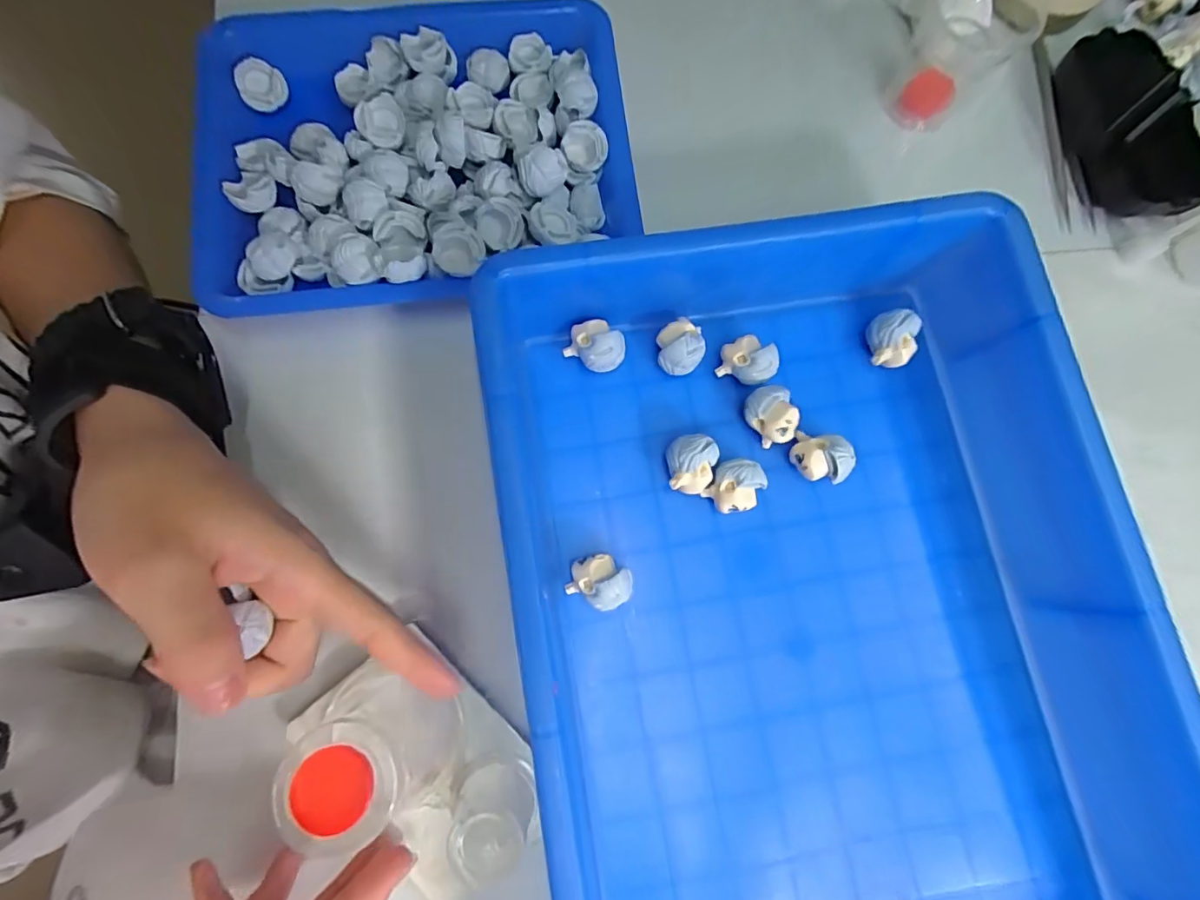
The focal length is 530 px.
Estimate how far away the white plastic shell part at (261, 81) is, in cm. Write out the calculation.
Edge pixels: (234, 85), (288, 85)
Actual size ≈ 2.9 cm
Size in pixels = 288 - 234 = 54 px
Depth = focal length × actual size / size in pixels = 530 × 2.9 / 54 = 28.5 cm
